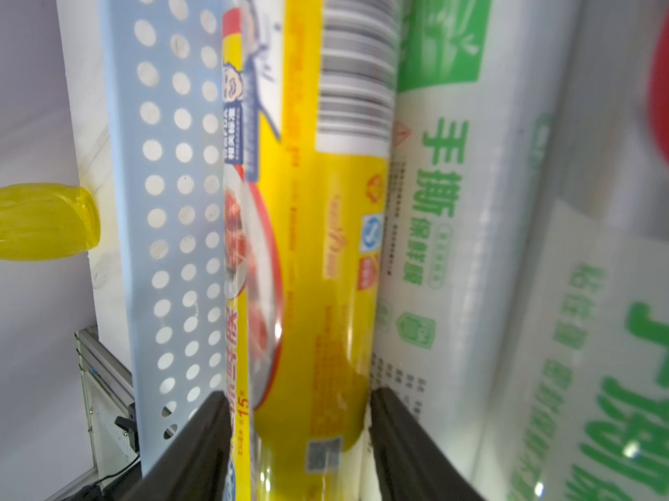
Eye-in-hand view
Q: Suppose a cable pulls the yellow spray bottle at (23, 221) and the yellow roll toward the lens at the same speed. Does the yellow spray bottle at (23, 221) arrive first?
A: no
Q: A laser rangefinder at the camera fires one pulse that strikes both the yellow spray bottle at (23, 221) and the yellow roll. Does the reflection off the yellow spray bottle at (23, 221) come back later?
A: yes
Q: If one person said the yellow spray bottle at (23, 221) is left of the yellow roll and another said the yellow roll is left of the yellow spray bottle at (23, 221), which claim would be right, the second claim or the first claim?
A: the first claim
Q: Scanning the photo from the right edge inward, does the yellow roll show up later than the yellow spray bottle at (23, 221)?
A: no
